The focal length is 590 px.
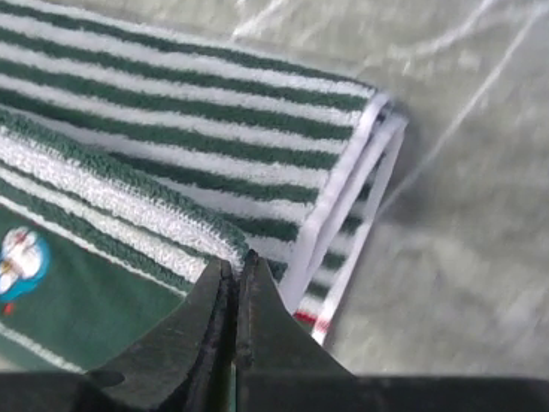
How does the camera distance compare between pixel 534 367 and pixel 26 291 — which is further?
pixel 26 291

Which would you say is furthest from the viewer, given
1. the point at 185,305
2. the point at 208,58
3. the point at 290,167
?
the point at 208,58

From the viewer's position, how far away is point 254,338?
92mm

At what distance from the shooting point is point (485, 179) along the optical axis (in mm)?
244

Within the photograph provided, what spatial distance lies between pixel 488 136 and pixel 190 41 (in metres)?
0.15

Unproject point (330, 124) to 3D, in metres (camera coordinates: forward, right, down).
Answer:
(0.240, 0.023, -0.033)

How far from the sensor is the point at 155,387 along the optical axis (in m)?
0.07

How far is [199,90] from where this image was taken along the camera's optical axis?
0.27 metres

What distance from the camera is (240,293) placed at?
0.380 feet

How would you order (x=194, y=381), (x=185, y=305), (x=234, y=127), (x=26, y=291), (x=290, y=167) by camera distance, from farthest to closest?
(x=26, y=291) > (x=234, y=127) > (x=290, y=167) > (x=185, y=305) > (x=194, y=381)

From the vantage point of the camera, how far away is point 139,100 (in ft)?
0.89

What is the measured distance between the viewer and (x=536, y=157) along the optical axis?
23.8cm

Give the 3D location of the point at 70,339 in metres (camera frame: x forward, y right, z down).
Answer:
(0.303, -0.106, 0.070)

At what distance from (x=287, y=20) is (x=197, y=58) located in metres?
0.05

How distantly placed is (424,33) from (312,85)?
52 mm

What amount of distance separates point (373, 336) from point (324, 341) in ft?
0.07

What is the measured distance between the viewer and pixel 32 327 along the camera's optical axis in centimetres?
31.4

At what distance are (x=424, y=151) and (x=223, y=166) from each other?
8.6 centimetres

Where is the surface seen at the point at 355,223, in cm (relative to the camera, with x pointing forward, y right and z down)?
(25.3, 3.5, 0.7)

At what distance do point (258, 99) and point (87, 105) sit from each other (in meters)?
0.08

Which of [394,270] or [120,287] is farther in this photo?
[120,287]

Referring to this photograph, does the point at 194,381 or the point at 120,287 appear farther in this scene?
the point at 120,287

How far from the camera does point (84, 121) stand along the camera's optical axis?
27.2 cm
